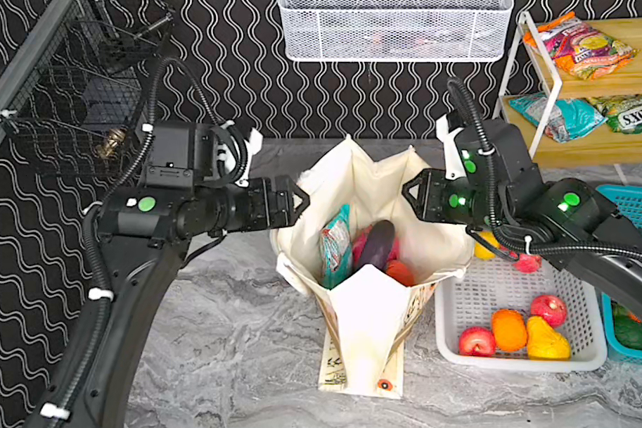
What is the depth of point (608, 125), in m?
1.014
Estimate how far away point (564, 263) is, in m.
0.509
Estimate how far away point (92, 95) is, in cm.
92.5
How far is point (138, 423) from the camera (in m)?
0.843
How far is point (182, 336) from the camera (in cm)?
93.1
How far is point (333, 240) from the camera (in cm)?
86.9
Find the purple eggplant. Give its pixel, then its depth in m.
(382, 235), 0.932 m
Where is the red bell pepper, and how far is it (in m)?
(395, 267), 0.912 m
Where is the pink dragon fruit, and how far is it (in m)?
(359, 241), 0.959 m
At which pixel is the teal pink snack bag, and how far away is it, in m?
(336, 238), 0.875 m
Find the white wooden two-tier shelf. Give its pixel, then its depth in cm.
(621, 88), 86.1 cm
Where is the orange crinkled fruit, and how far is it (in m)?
(510, 325), 0.882 m
